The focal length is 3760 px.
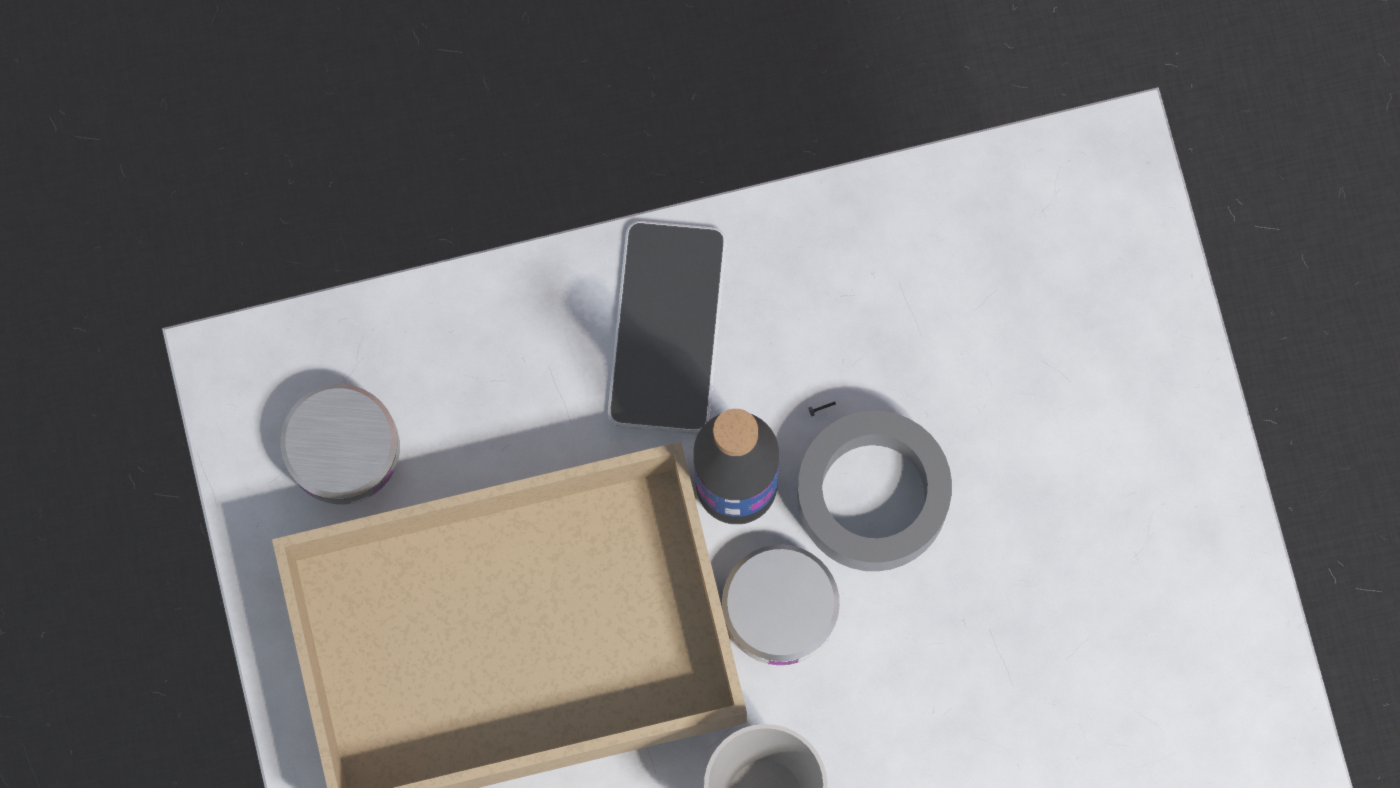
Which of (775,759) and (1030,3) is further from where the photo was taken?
(1030,3)

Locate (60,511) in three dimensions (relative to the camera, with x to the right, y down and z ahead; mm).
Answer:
(-606, 111, 3558)

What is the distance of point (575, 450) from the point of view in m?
2.763

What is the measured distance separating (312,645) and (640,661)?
0.238 m

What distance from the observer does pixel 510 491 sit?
2682 mm

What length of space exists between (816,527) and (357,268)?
1.009 metres

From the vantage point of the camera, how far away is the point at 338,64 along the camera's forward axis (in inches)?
143.07

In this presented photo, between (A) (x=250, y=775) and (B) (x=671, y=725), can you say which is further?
(A) (x=250, y=775)

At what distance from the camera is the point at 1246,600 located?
8.978ft

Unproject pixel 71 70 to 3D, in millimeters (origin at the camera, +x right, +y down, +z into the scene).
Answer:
(-609, -313, 3636)

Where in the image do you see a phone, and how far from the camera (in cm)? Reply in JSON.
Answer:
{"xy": [667, 327], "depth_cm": 277.0}

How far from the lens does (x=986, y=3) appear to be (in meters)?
3.637

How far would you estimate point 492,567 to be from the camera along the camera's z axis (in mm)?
2745

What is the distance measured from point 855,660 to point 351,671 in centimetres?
36.7

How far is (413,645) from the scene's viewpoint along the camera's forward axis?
2735mm

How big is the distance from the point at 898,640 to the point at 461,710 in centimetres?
32.2

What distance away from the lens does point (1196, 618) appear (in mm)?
2735
